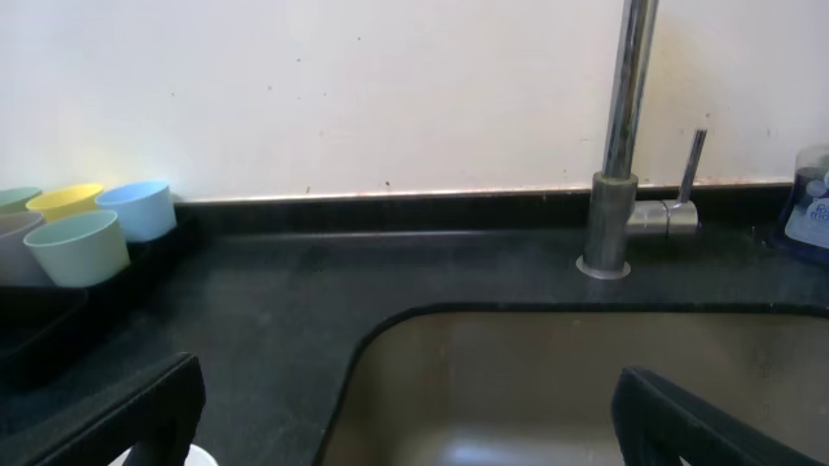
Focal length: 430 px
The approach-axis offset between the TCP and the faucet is twenty-six centimetres.
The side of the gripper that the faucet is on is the right.
